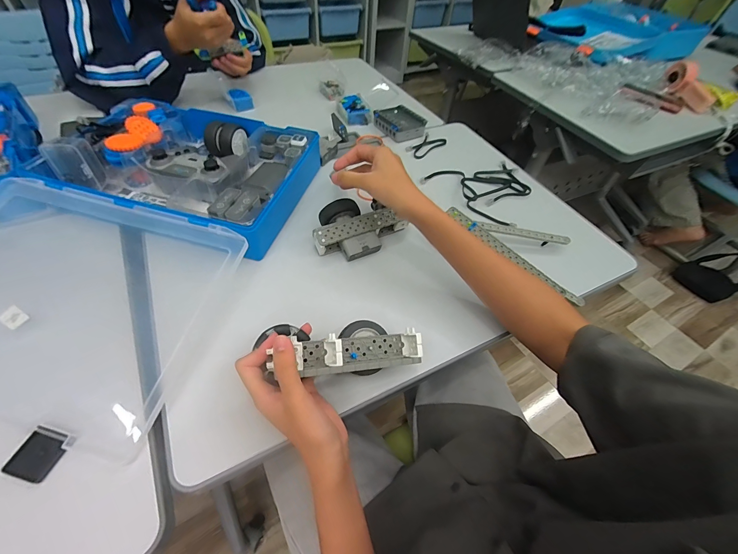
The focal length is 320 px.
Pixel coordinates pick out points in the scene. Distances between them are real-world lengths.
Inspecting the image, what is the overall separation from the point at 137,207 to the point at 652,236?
1795 mm

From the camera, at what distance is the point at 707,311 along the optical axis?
1191mm

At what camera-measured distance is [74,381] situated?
1.091 ft

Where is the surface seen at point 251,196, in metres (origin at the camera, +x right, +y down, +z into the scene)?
(-0.166, -0.114, 0.452)

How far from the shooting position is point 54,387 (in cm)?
32.7

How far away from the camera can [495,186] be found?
618 millimetres

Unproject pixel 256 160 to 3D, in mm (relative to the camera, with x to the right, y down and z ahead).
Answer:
(-200, -206, 566)

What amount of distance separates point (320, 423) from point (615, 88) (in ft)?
3.65

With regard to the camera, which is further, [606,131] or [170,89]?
[606,131]

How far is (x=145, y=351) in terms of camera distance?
1.207 ft

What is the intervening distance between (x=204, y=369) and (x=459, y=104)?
4.266 feet

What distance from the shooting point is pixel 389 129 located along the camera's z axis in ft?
2.27

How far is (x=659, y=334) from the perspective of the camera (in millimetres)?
1140

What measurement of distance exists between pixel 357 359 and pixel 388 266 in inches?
6.63

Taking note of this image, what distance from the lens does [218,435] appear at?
34.0 centimetres

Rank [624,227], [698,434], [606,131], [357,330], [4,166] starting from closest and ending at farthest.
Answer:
1. [698,434]
2. [357,330]
3. [4,166]
4. [606,131]
5. [624,227]

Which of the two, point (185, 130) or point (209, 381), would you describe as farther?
point (185, 130)

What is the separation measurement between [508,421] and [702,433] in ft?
0.85

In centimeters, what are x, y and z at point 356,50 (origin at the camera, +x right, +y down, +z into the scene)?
(-8.2, -146.1, 205.9)

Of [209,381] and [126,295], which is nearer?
[209,381]

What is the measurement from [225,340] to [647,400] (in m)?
0.42

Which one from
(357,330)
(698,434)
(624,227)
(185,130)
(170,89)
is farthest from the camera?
(624,227)

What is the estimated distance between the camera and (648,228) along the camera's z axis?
1.38m
